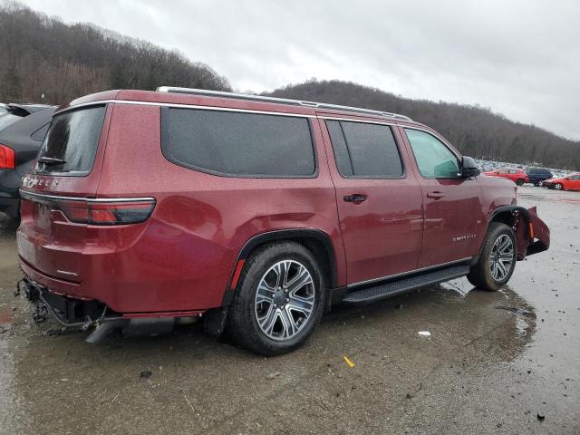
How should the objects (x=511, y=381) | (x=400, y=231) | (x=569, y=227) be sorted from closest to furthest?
(x=511, y=381) < (x=400, y=231) < (x=569, y=227)

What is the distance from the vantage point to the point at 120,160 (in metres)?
2.51

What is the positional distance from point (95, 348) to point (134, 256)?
3.53ft

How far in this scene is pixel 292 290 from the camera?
10.4 ft

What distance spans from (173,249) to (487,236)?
368cm

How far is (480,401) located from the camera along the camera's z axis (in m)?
2.75

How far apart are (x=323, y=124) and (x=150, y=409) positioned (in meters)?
2.32

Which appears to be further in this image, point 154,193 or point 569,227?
point 569,227

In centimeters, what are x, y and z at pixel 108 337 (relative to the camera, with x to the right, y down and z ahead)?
(-134, 88, 326)

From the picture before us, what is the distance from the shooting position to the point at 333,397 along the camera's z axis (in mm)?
2693

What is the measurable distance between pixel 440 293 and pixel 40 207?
4.06 meters

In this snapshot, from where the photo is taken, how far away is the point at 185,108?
280cm

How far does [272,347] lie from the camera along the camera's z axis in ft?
10.1

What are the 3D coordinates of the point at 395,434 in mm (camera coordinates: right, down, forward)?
(569, 1171, 2389)

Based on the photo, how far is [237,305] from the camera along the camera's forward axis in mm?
2906

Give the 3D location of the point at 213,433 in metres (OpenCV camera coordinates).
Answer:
(-0.40, 1.12, 2.29)

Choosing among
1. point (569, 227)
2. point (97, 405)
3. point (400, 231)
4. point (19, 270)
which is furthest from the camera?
point (569, 227)

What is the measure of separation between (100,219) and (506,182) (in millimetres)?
4525

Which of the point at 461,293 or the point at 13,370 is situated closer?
the point at 13,370

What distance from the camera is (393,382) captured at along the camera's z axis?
115 inches

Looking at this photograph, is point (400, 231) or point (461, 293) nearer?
point (400, 231)

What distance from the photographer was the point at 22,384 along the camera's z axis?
2.62 meters

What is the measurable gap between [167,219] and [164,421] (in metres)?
1.10
